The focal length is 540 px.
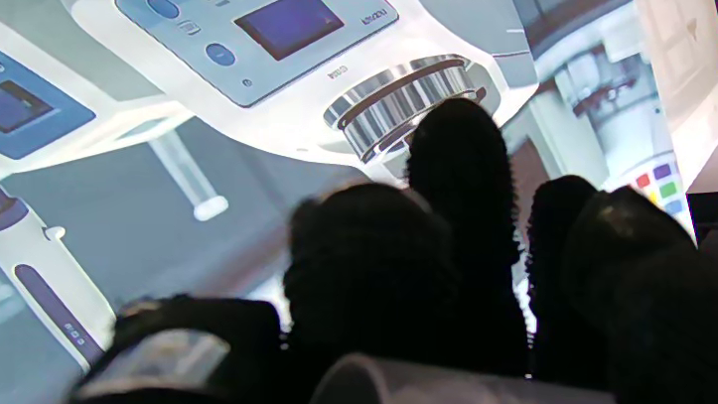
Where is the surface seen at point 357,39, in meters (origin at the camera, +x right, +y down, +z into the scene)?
(0.003, -0.225, 0.802)

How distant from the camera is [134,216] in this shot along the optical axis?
0.599 metres

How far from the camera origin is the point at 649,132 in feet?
3.960

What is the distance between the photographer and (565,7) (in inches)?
44.75

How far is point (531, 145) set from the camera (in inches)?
41.00

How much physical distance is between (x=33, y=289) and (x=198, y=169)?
19.3 cm

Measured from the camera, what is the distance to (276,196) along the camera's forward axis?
68.7 cm

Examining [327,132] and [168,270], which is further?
[327,132]

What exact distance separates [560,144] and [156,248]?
0.823 m

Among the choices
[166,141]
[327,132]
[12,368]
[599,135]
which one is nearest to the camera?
[12,368]

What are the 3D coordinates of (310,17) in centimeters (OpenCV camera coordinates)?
(-5.7, -23.8, 76.3)

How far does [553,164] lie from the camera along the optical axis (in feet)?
3.547

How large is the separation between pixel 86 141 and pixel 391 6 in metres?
0.472

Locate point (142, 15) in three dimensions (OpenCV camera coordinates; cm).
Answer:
(-22.1, -19.2, 64.6)

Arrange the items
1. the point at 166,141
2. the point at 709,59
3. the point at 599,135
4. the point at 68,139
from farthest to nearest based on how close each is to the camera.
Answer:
the point at 709,59
the point at 599,135
the point at 166,141
the point at 68,139

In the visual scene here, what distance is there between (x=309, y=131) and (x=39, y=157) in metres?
0.287

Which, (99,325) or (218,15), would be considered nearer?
(99,325)

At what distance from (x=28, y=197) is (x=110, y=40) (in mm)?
180

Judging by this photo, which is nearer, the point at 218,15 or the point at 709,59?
the point at 218,15

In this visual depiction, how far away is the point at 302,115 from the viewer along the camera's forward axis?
0.728 meters

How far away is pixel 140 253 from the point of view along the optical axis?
59.4 centimetres

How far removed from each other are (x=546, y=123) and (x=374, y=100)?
0.462m

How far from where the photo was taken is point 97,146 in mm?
594
